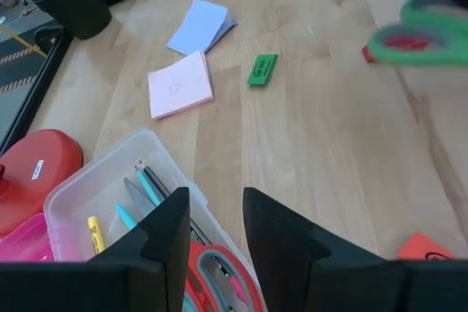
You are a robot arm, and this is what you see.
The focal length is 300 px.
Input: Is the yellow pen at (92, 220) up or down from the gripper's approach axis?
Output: down
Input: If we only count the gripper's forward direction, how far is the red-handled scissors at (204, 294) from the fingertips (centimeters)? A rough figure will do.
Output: 6 cm
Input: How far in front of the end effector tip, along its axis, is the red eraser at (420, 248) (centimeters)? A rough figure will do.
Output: 5 cm
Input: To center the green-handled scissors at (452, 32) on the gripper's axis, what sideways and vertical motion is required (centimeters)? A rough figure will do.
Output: right by 15 cm; up by 6 cm
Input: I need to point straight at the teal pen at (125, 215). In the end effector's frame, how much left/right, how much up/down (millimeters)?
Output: left by 72 mm; down by 99 mm
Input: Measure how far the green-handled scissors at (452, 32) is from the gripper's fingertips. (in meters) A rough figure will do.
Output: 0.19 m
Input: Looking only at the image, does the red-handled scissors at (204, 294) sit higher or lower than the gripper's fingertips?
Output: lower
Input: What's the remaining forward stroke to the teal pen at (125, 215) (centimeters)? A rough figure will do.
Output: 15 cm
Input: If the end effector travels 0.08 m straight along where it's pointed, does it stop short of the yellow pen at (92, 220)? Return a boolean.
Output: true
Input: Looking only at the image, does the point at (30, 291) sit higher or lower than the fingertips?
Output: lower
